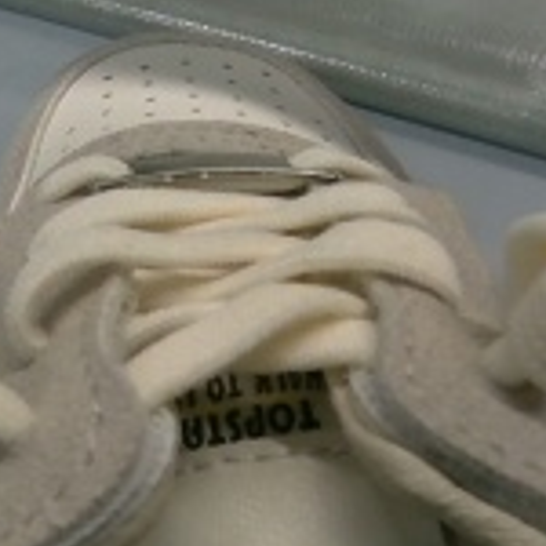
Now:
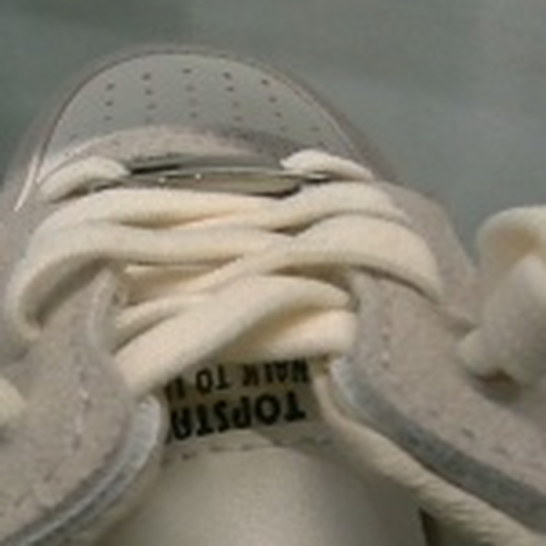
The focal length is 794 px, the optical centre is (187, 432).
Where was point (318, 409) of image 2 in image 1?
moved
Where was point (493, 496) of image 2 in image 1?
moved
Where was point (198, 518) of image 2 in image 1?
moved
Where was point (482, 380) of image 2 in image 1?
moved
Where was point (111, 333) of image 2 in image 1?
moved
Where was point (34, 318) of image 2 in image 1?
moved
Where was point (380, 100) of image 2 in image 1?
out of view
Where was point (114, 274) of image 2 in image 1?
moved
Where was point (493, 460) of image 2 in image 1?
moved
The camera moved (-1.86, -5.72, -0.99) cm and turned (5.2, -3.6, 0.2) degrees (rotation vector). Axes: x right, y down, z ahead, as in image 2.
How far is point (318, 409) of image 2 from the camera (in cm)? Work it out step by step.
Same point in image 1: it moved, so can't triangulate
Estimated depth ≈ 6.6 cm
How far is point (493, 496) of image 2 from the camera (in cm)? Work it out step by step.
Same point in image 1: it moved, so can't triangulate
Estimated depth ≈ 6.2 cm
